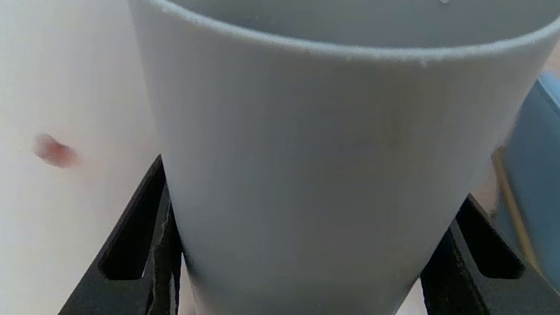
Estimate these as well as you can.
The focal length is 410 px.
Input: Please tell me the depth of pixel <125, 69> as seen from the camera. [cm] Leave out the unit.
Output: 11.8
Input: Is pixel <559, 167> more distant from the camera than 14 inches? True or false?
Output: true
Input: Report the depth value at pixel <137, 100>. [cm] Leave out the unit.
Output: 12.3
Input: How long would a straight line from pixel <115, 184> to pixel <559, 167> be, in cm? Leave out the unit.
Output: 90.5
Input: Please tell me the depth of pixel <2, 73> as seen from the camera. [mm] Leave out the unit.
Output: 115
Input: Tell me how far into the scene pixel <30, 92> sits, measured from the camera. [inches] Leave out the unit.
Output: 4.6
